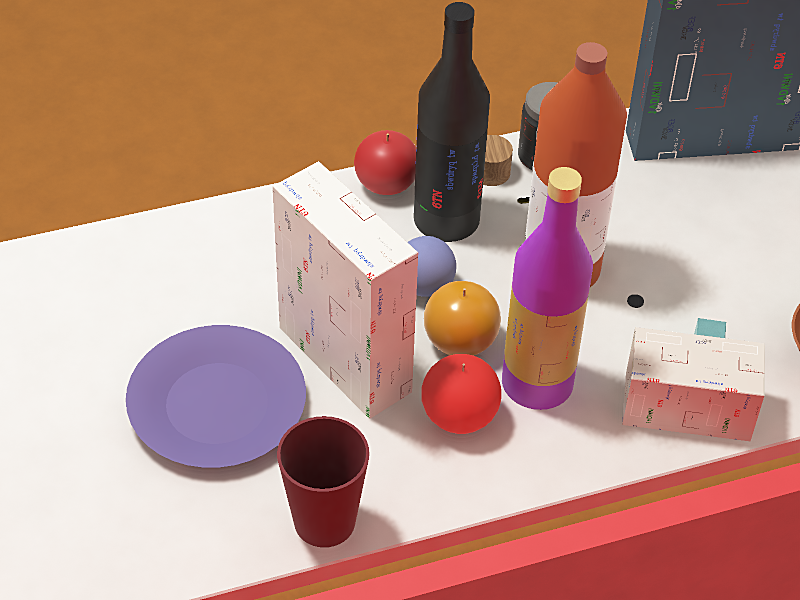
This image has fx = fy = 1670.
1. 1 metre — is the bottle @ (x=548, y=302) closer than that to the camera?
No.
2. What distance is the box @ (x=345, y=288) from the camera at, in metres? Answer in a sentence.
In this image, the depth of the box @ (x=345, y=288) is roughly 1.62 metres.
3. Find the depth of the point at (x=201, y=570). Report lengths in metres. Answer in a sentence.
From where the picture was taken, the point at (x=201, y=570) is about 1.60 metres away.
4. Camera distance of the point at (x=563, y=100), in metres? Answer in a sentence.
The camera sees the point at (x=563, y=100) at a depth of 1.66 metres.
5. how far the point at (x=575, y=233) from the bottle @ (x=548, y=302)
Report lengths in metres. Answer in a sentence.
Going straight from the point at (x=575, y=233) to the bottle @ (x=548, y=302) covers 0.07 metres.
6. Tell me the distance between the camera and the point at (x=263, y=439). Report lengths in metres. Answer in a sentence.
The point at (x=263, y=439) lies at roughly 1.69 metres from the camera.
